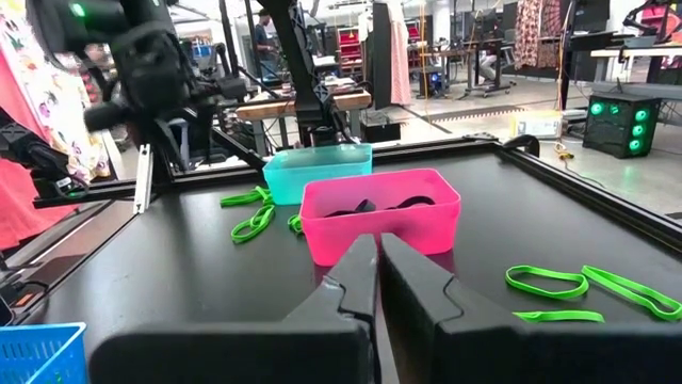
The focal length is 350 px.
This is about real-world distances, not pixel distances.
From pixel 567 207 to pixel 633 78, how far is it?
3.148 m

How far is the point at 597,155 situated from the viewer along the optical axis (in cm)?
261.5

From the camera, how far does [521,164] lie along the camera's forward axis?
0.682 m

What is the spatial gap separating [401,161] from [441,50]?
3.552 m

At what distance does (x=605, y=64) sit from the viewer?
283.5 cm

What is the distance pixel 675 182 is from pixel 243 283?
8.830 feet

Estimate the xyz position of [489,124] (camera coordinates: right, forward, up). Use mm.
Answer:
(1303, 2972, 587)

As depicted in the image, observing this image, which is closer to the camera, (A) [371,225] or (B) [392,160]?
(A) [371,225]

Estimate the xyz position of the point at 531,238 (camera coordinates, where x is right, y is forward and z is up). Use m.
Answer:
(0.244, 0.436, -0.058)

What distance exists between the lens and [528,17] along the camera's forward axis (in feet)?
11.214

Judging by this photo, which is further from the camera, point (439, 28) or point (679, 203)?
point (439, 28)

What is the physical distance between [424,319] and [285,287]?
1.184 ft

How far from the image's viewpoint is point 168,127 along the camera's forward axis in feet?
1.501

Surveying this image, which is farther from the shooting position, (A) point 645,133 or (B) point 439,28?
(B) point 439,28

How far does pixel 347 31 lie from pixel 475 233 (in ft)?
10.750

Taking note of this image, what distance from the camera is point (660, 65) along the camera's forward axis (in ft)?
8.339

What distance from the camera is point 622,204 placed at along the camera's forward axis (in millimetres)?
458

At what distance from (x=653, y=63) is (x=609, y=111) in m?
0.483

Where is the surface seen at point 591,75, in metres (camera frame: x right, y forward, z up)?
(2.223, 3.001, 1.027)

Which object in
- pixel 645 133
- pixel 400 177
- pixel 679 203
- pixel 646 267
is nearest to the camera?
pixel 646 267

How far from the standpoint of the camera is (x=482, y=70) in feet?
13.493

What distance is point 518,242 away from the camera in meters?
0.429

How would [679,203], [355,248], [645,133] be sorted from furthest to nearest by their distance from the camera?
1. [645,133]
2. [679,203]
3. [355,248]
